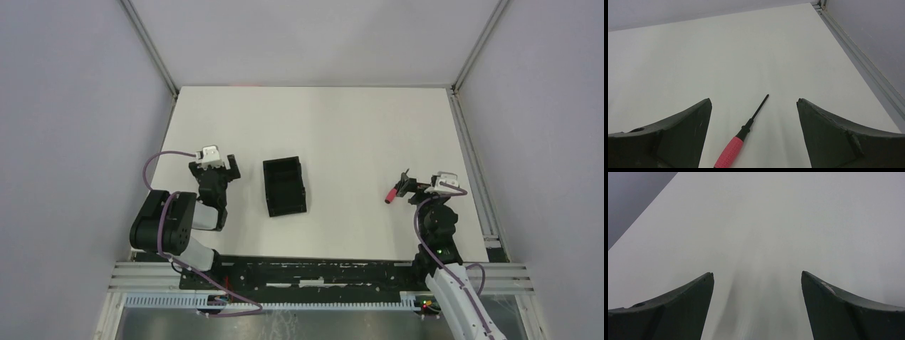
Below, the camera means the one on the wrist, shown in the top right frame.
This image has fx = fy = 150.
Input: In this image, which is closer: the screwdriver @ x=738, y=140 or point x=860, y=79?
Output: the screwdriver @ x=738, y=140
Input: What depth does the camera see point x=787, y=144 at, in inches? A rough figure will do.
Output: 10 inches
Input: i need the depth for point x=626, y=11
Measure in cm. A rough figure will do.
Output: 53 centimetres
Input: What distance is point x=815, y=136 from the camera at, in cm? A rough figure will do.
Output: 10 centimetres
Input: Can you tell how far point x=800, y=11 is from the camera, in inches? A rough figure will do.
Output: 21 inches
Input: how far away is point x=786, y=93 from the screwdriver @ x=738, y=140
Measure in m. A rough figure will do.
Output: 0.13 metres
